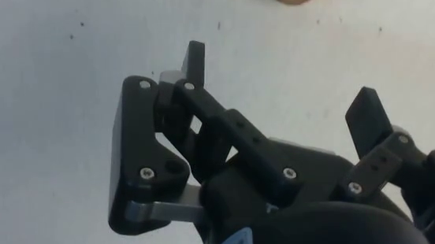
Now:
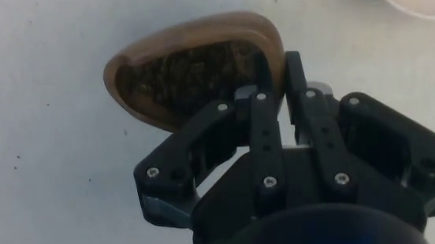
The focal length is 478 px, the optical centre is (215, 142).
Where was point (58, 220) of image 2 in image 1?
[91, 113]
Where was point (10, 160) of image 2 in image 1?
[69, 25]
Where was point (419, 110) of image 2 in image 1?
out of view
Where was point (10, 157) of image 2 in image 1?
[71, 21]
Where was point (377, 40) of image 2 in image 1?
out of view
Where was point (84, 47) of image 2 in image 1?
out of view
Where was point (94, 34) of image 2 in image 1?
out of view
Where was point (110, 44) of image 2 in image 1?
out of view
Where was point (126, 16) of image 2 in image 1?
out of view
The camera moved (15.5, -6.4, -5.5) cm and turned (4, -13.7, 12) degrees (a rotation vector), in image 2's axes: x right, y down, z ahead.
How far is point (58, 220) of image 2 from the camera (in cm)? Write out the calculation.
Same point in image 1: (91, 113)
Lens distortion: small
Without the rotation = (91, 113) rotated by (-4, 13.7, -12) degrees = (207, 161)
Shift in x = 207 - 58 = 149 px
Pixels from centre = 207 - 215 = -8 px
Depth = (focal length * move right - pixels from centre * move ahead) / shift = (478 * 15.5 - (-8) * (-5.5)) / 149 = (7409 - 44) / 149 = 7365 / 149 = 49.4 cm
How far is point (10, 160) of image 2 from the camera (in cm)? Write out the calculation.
Same point in image 1: (69, 25)
Lens distortion: small
Without the rotation = (69, 25) rotated by (-4, 13.7, -12) degrees = (172, 84)
Shift in x = 172 - 10 = 162 px
Pixels from centre = 172 - 215 = -43 px
Depth = (focal length * move right - pixels from centre * move ahead) / shift = (478 * 15.5 - (-43) * (-5.5)) / 162 = (7409 - 236.5) / 162 = 7172.5 / 162 = 44.3 cm
